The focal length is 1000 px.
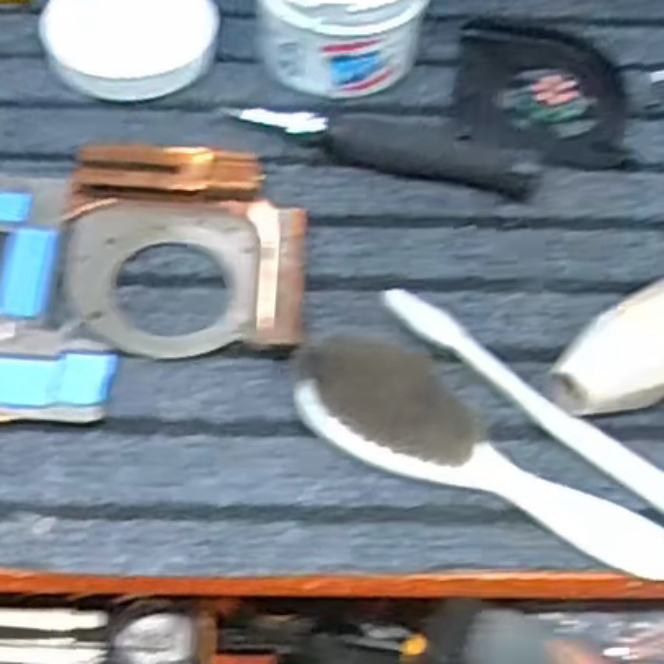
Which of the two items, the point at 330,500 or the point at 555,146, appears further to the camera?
the point at 555,146

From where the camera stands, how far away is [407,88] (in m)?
0.493

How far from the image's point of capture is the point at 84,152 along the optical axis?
449 millimetres

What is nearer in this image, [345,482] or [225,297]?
[345,482]

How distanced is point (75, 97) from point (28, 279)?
11.3 centimetres

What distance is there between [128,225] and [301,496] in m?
0.144

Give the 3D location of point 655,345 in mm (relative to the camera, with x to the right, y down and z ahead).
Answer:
(118, 5, 380)

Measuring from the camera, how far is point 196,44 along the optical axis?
1.609ft

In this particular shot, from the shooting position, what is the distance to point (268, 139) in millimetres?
467

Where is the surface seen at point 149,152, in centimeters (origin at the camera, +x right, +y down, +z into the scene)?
(-8.3, -8.1, 45.4)

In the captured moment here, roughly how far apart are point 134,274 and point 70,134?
0.091 metres

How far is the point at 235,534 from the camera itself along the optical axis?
35.1cm

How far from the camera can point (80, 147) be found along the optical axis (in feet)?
1.485

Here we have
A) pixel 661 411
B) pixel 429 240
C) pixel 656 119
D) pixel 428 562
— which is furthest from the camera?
pixel 656 119

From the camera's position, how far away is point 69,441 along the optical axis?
1.196ft

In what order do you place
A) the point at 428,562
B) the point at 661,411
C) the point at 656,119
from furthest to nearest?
the point at 656,119
the point at 661,411
the point at 428,562

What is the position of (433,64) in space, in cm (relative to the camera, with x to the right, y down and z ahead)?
(4.9, -13.1, 51.0)

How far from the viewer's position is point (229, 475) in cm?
36.5

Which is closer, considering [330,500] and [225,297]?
[330,500]

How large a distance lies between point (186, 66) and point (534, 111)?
166 millimetres

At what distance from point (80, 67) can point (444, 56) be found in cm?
17.9

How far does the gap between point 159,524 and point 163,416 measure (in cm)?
4.5

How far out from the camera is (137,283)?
0.410 meters
